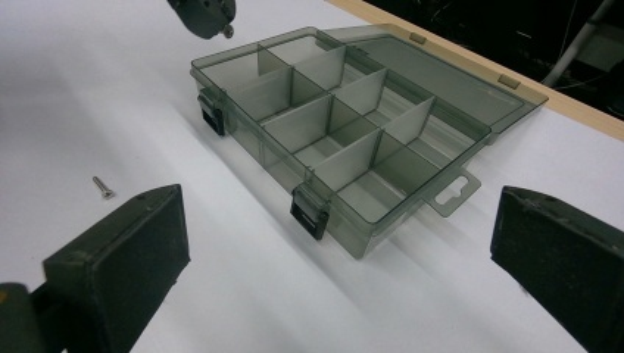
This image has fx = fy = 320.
(1) What margin of depth does pixel <18, 38> have over pixel <270, 81> in cm?
Solution: 7.6 cm
(2) Checking: how far is the screw @ <103, 187> from my camera right now in cm?
Solution: 21.4 cm
(3) Has pixel <306, 81> got more than 14 cm of space between it and the camera?
Solution: Yes
(4) I'd like the distance from the camera to pixel <529, 108>. [cm]
Solution: 30.2 cm
(5) What distance separates pixel <306, 124> from the camera in cm?
Solution: 23.8 cm
(6) Pixel <139, 209> is how far from the camera in cm?
Solution: 7.5 cm
